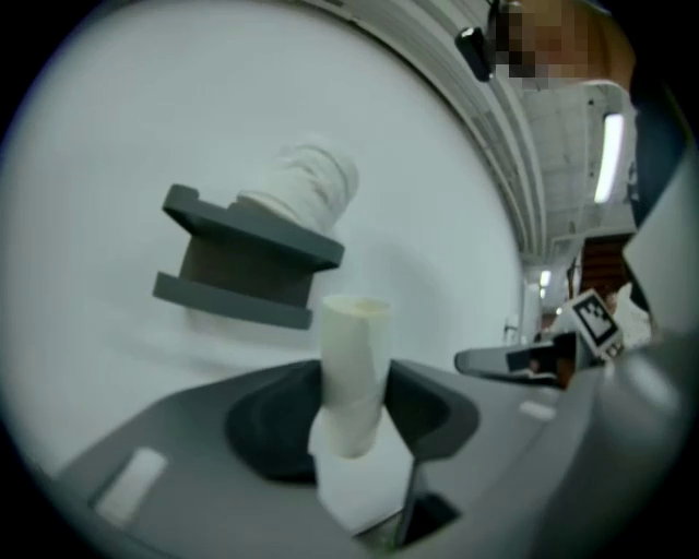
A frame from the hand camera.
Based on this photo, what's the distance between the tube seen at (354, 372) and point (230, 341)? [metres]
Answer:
0.180 m
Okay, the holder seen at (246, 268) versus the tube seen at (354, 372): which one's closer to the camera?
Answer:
the tube
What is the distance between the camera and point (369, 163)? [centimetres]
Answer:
30.4 cm
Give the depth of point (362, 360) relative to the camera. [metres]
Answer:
0.074 m
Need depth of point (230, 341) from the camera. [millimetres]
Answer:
170 mm
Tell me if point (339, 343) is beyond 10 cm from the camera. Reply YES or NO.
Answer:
NO
